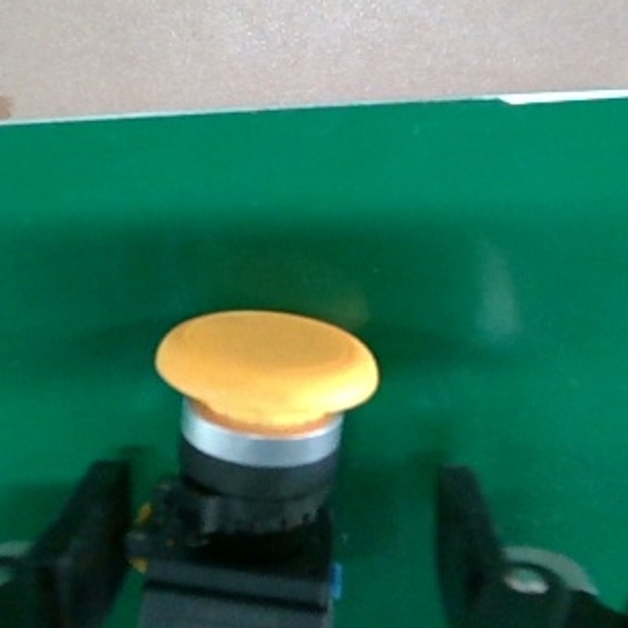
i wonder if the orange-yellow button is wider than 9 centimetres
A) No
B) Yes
A
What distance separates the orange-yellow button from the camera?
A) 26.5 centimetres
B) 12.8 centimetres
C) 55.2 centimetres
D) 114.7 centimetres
B
